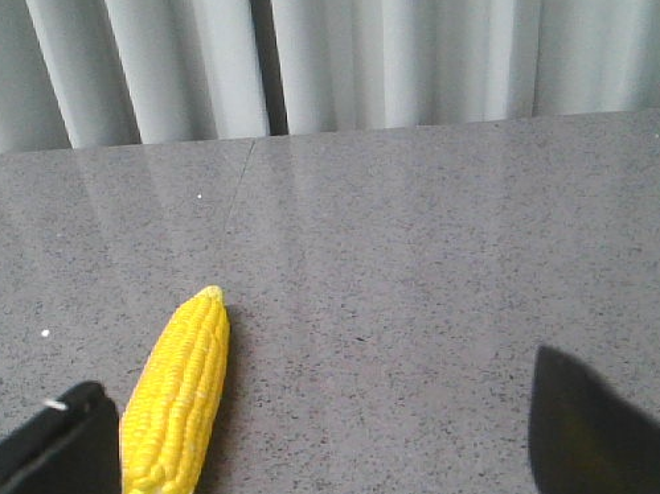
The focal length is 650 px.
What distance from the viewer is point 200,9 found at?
692 millimetres

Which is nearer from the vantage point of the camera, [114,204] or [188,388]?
[188,388]

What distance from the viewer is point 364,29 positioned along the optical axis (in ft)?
2.29

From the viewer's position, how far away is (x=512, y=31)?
2.219 ft

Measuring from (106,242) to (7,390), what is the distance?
0.18 metres

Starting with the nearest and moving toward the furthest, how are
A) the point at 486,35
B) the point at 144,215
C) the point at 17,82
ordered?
the point at 144,215
the point at 486,35
the point at 17,82

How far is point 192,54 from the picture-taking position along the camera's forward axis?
0.73 meters

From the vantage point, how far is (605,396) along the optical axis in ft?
0.33

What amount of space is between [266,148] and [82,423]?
2.096ft

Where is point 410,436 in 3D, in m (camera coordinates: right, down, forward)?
(0.045, 0.107, 0.369)

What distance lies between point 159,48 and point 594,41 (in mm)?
466

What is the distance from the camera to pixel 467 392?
1.292 ft

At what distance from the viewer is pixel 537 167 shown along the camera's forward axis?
630mm

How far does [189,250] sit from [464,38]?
1.236 feet

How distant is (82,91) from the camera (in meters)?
0.74

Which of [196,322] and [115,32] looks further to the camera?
[115,32]

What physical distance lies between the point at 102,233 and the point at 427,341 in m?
0.33

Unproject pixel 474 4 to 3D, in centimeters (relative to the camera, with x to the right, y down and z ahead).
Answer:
(14.8, -25.0, 67.8)

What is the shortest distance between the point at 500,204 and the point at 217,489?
35.3cm

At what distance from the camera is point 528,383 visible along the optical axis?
1.299 feet

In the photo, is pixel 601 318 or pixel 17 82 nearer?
pixel 601 318

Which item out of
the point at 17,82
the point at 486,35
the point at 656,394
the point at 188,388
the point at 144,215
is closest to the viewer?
the point at 188,388

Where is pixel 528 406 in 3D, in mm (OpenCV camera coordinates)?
(115, 92, 381)
